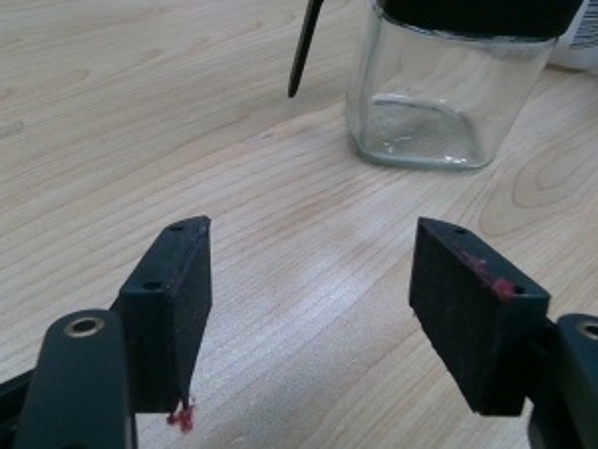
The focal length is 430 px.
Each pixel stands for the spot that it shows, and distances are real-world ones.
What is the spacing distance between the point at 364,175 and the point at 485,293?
0.453ft

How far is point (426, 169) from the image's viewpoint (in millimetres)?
216

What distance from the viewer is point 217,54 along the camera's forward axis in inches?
11.00

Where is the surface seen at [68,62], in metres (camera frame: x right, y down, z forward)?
(-0.141, -0.099, 0.253)

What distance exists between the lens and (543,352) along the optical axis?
6.9 centimetres

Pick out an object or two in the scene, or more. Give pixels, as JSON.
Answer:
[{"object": "square glass jar", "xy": [434, 86]}]

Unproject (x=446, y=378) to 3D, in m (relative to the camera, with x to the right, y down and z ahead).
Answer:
(0.047, 0.049, 0.141)

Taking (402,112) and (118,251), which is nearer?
(118,251)

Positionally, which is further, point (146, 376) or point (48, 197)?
point (48, 197)

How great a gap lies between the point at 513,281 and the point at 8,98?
25.3 centimetres

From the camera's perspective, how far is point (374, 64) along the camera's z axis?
186 mm

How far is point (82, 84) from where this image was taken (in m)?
0.237

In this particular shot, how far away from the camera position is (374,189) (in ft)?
0.660

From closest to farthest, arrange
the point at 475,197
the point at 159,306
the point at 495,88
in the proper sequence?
the point at 159,306 < the point at 495,88 < the point at 475,197

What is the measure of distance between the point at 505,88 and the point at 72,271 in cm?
18.6

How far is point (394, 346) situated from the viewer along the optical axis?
146 mm

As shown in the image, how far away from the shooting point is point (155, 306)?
68 mm
